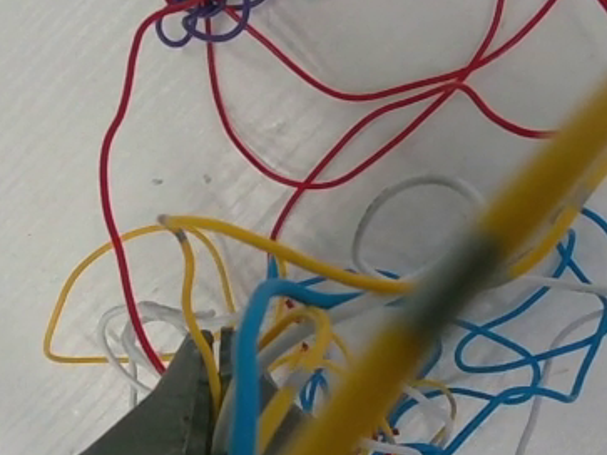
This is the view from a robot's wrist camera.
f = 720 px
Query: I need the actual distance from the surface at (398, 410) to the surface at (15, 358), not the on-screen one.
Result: Roughly 13.3 centimeters.
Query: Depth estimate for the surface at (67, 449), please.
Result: Roughly 24.5 centimeters.
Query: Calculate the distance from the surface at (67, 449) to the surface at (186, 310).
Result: Roughly 6.9 centimeters.
